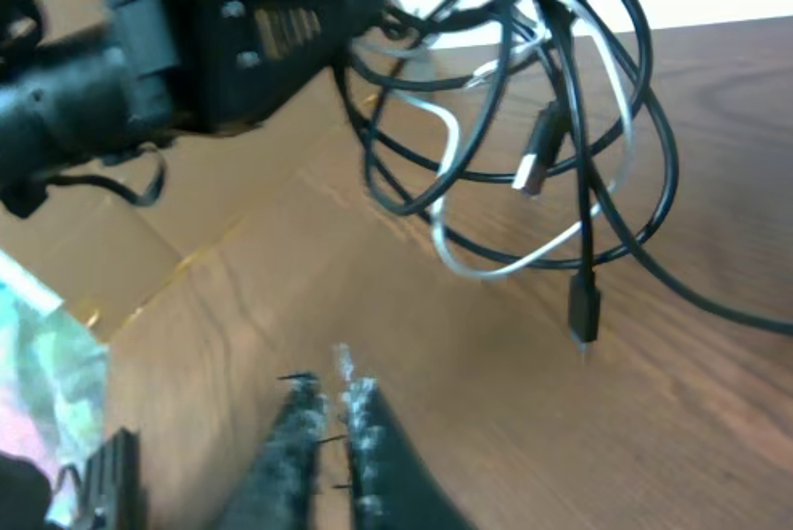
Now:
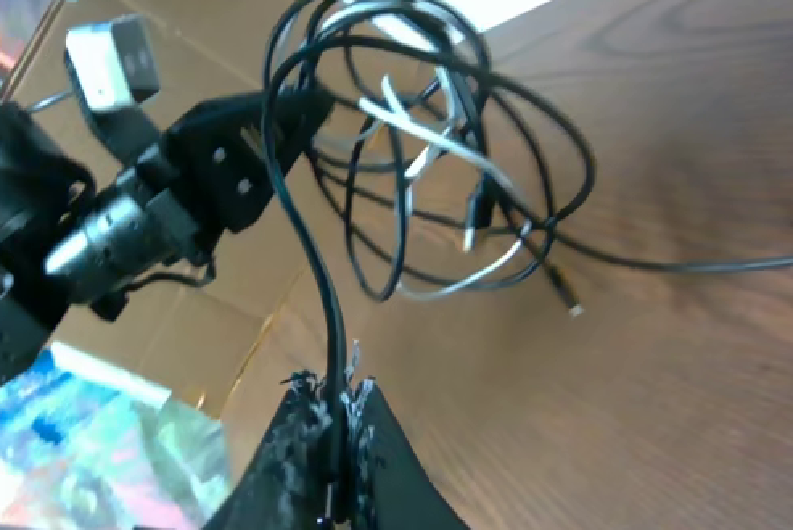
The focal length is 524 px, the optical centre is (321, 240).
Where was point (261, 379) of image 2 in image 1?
[166, 317]
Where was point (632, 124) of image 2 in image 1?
[642, 186]
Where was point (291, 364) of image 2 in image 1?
[203, 312]
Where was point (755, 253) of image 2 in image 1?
[744, 356]
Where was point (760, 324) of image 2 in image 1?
[732, 429]
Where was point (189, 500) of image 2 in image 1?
[47, 417]
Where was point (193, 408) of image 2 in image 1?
[82, 325]
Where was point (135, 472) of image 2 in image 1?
out of view
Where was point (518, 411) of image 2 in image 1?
[446, 438]
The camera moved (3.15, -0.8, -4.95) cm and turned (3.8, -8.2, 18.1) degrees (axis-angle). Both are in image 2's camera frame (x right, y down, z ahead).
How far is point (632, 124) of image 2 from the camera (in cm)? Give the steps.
Same point in image 1: (642, 186)
Lens distortion: small
Corrected for the turn = (642, 186) rotated by (-3.8, 8.2, -18.1) degrees = (718, 99)
Shift in x = 718 - 632 = 86 px
Pixels from centre = 718 - 321 = 397 px
Depth = (focal length × move right - pixels from centre × move ahead) / shift = (524 × 3.15 - 397 × (-4.95)) / 86 = (1650.6 - (-1965.15)) / 86 = 3615.75 / 86 = 42.0 cm
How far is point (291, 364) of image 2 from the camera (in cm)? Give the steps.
Same point in image 1: (203, 312)
Lens distortion: small
Corrected for the turn = (203, 312) rotated by (-3.8, 8.2, -18.1) degrees = (311, 367)
Shift in x = 311 - 291 = 20 px
Pixels from centre = 311 - 321 = -10 px
Depth = (focal length × move right - pixels from centre × move ahead) / shift = (524 × 3.15 - (-10) × (-4.95)) / 20 = (1650.6 - 49.5) / 20 = 1601.1 / 20 = 80.1 cm
